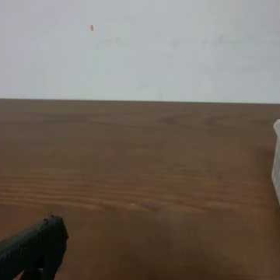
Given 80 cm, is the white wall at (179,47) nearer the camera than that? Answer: yes
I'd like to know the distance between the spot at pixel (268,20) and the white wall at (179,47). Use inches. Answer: 7.6
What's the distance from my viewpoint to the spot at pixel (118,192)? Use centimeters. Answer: 36.0
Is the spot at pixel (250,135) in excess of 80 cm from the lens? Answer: no
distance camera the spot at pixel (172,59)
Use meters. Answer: 0.563
